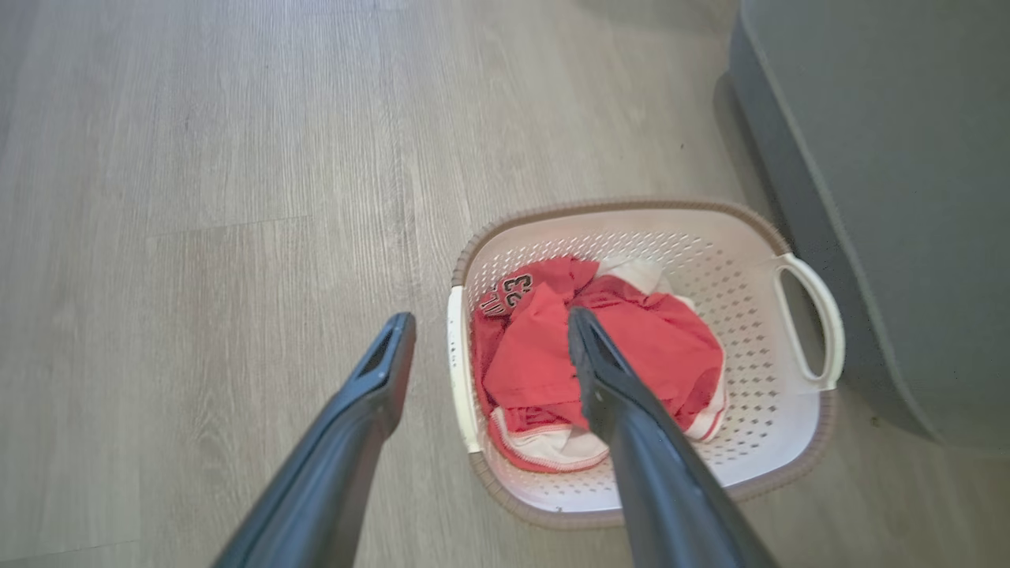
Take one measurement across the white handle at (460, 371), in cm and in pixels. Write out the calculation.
Actual span ≈ 11.7 cm
Endpoints: (452, 288), (468, 452)
Span in the image = √((468 − 452)² + (452 − 288)²) = 165 px
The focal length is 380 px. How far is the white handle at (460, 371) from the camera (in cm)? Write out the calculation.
Distance from the camera = focal length × actual span ÷ span in the image = 380 × 11.7 ÷ 165 = 26.9 cm
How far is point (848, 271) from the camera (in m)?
0.379
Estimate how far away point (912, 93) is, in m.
0.308
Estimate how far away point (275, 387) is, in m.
0.393
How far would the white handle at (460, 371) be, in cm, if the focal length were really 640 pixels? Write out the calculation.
Distance from the camera = focal length × actual span ÷ span in the image = 640 × 11.7 ÷ 165 = 45.4 cm
